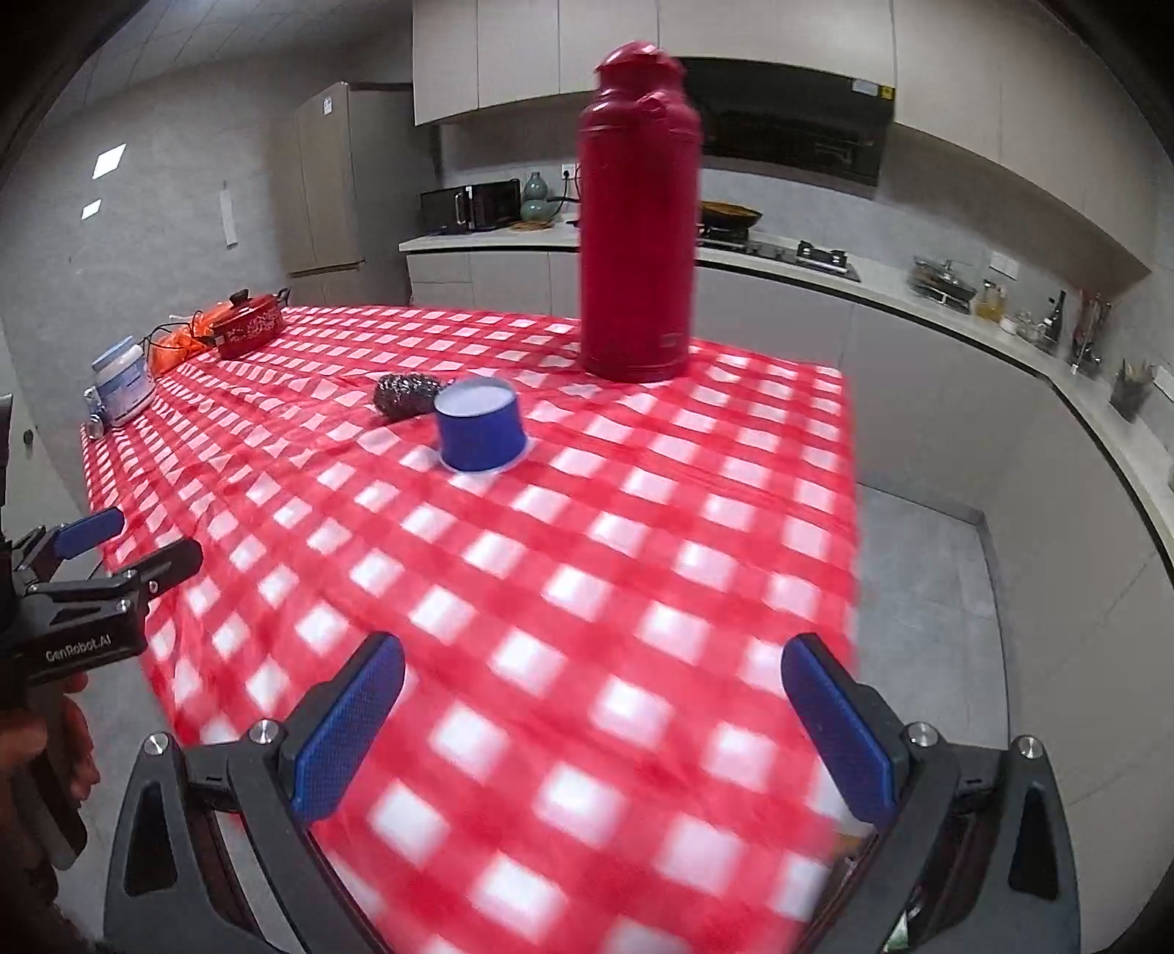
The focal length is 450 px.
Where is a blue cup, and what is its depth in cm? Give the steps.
Position in the image: (478, 419)
Edges: (439, 429), (520, 418)
Apparent span = √((520 - 439)² + (429 - 418)²) = 82 px
Actual span ≈ 6.7 cm
Distance = focal length × actual span / apparent span = 450 × 6.7 / 82 = 36.8 cm
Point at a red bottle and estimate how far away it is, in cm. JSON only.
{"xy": [642, 130], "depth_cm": 29.4}
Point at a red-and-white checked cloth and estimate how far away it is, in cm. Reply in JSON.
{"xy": [593, 766], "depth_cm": 19.1}
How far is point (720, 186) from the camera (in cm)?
161.7
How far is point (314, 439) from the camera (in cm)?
41.0
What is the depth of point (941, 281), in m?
1.231
